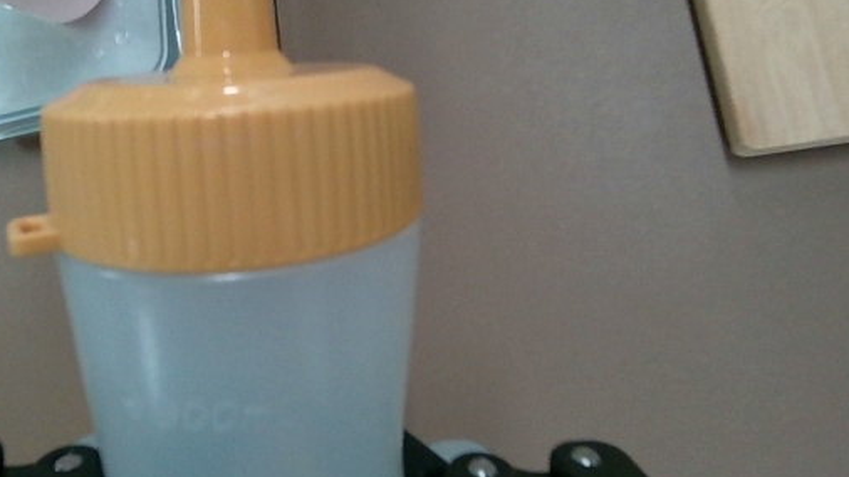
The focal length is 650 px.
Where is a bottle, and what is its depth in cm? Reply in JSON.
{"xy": [230, 227], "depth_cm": 7.1}
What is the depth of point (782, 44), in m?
0.274
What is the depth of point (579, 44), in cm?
31.4
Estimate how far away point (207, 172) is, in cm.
7.1
